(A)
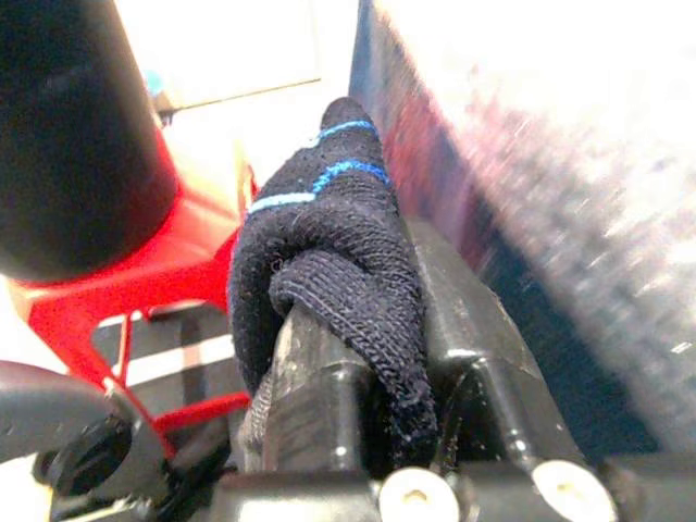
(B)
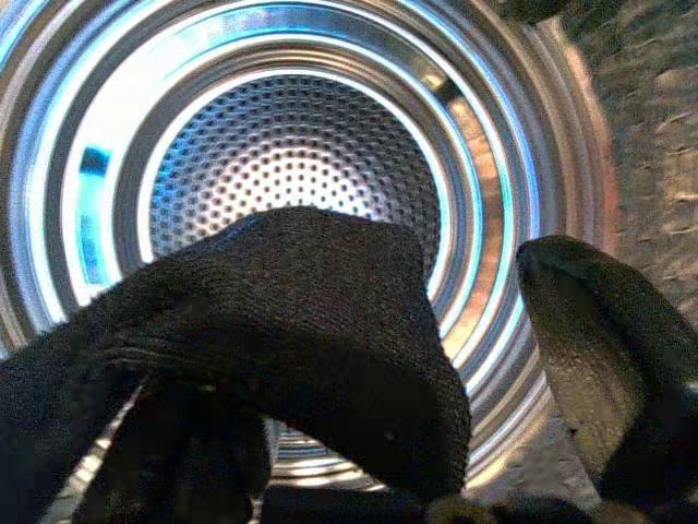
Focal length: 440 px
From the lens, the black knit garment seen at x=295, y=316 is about 2.6 inches away.
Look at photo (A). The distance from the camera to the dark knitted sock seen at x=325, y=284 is 2.4 inches.
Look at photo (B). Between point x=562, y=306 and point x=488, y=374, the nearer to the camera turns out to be point x=562, y=306.
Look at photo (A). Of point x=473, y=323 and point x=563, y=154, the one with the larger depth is point x=563, y=154.
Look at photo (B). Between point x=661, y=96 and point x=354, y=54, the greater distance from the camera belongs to point x=354, y=54.
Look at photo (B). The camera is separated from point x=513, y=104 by 16.8 inches.
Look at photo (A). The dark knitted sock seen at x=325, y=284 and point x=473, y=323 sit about 0.8 inches from each other.
